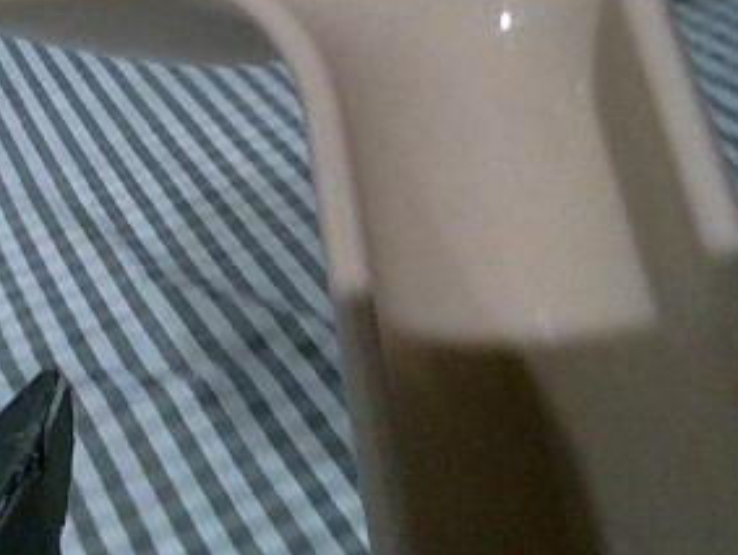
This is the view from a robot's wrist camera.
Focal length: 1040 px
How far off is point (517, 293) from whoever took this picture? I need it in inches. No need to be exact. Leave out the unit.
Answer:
4
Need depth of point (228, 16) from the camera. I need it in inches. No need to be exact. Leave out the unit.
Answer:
4
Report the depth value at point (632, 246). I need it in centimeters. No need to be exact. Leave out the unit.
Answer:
9
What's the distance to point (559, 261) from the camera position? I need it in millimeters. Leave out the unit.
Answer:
97
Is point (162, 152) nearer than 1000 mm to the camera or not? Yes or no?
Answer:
yes
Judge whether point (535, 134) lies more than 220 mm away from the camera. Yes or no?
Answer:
no
